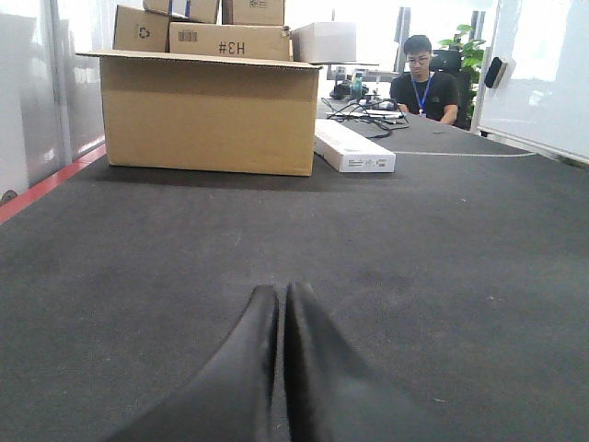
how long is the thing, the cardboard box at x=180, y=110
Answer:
44.7 cm
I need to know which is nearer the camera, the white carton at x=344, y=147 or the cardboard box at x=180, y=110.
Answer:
The cardboard box
